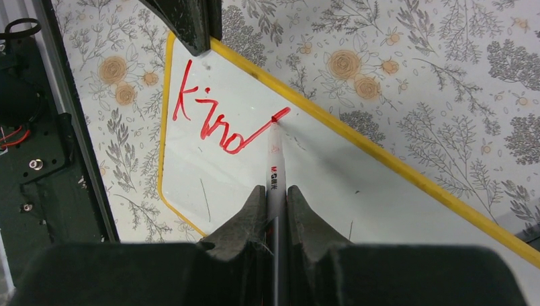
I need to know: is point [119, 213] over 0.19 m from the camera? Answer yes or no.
yes
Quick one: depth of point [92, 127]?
38.4 cm
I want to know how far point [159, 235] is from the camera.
35.0 cm
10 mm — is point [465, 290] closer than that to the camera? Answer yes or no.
no
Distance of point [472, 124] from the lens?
32.8 cm
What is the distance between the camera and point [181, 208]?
31.8 cm
